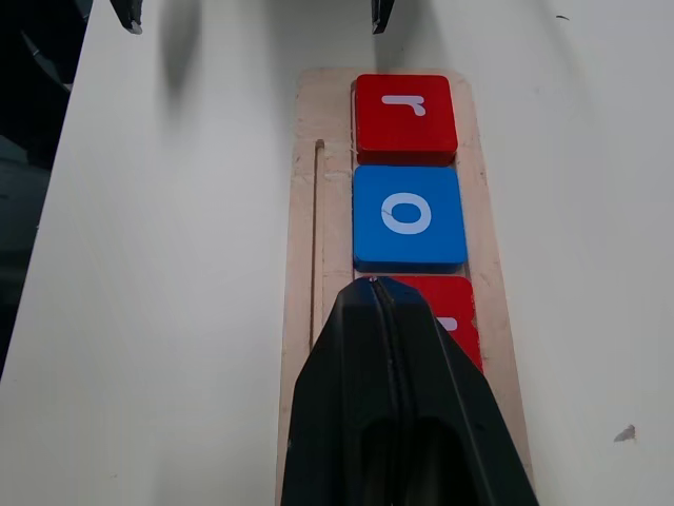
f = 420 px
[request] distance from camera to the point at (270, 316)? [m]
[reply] The estimated depth of the point at (270, 316) from the camera is 0.120 m.
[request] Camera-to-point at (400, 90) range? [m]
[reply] The z-distance from the camera to the point at (400, 90) is 0.135 m.
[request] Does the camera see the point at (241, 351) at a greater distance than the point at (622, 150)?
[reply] No.
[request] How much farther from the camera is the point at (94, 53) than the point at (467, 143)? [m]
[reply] The point at (94, 53) is more remote from the camera than the point at (467, 143) by 0.024 m.
